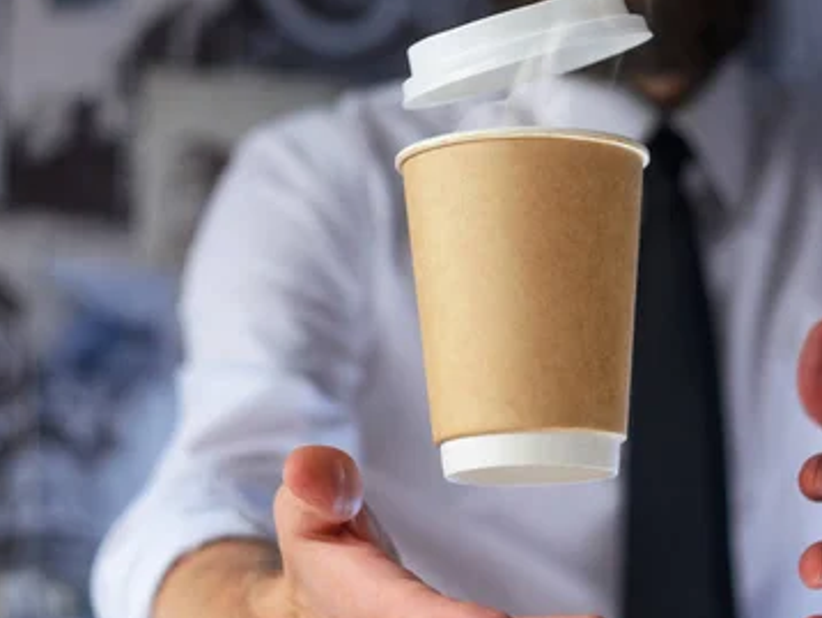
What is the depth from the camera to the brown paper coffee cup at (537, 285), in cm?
65.0
